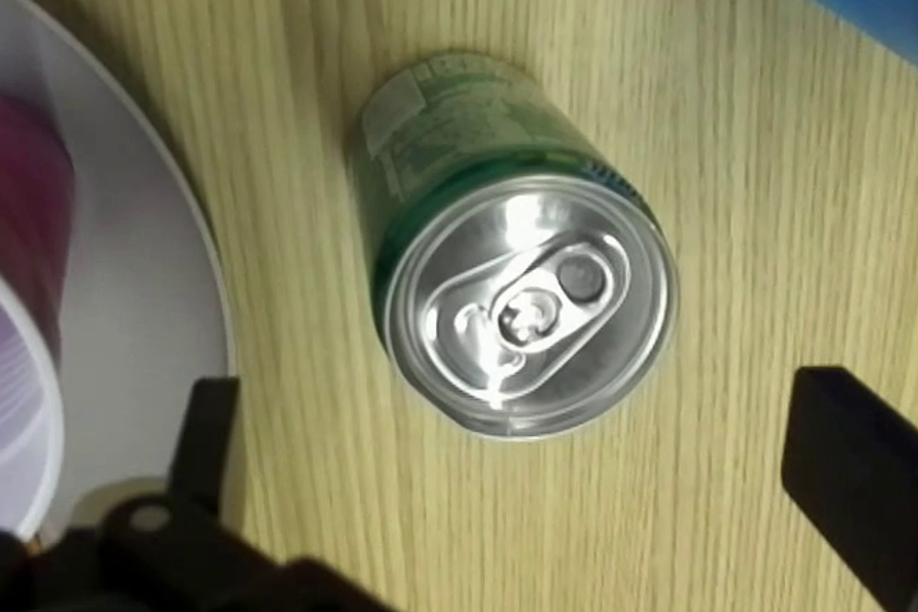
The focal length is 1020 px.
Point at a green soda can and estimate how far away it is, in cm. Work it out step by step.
Location: (517, 249)
Edge pixels: (388, 350), (596, 154)
Apparent size = √((596 - 388)² + (350 - 154)²) = 286 px
Physical size ≈ 5.2 cm
Depth = focal length × physical size / apparent size = 1020 × 5.2 / 286 = 18.5 cm
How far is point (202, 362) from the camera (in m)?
0.297
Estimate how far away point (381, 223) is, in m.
0.195
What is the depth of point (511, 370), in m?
0.190
